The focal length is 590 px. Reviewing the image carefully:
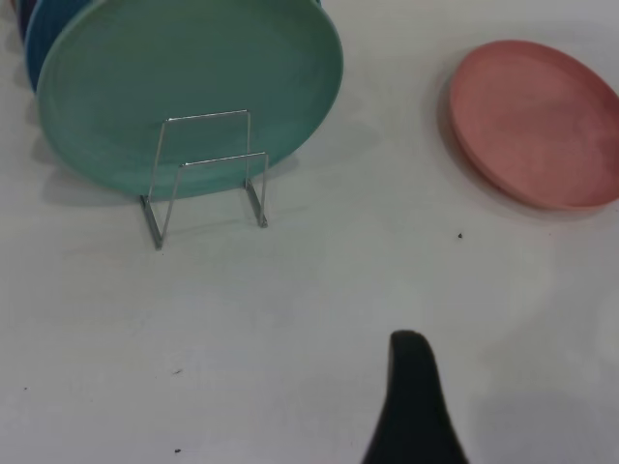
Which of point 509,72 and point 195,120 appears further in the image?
point 509,72

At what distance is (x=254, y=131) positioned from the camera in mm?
458

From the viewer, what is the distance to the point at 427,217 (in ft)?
1.715

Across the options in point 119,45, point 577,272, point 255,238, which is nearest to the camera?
point 119,45

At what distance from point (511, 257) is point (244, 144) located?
252 mm

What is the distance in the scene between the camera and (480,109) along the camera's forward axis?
59.3 cm

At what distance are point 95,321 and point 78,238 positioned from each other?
0.218 ft

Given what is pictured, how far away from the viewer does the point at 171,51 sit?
1.213 feet

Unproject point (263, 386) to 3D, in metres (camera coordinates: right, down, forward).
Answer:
(-0.037, 0.105, 0.421)

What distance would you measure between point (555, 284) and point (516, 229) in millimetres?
59

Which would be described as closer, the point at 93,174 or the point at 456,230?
the point at 93,174

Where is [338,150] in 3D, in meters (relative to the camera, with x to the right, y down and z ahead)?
(0.020, -0.080, 0.533)

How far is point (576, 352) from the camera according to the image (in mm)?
496

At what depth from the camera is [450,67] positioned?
0.615m

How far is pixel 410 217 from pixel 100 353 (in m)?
0.273

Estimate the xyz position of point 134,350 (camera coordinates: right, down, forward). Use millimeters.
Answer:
(-125, 77, 412)

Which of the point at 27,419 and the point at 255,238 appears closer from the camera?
the point at 27,419

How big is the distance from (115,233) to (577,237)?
0.406 metres

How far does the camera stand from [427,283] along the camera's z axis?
49.2 centimetres

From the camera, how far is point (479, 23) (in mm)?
654

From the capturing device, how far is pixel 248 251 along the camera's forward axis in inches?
18.37

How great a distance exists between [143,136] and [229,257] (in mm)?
110

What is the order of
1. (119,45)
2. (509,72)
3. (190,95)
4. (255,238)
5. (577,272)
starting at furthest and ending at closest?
(509,72)
(577,272)
(255,238)
(190,95)
(119,45)
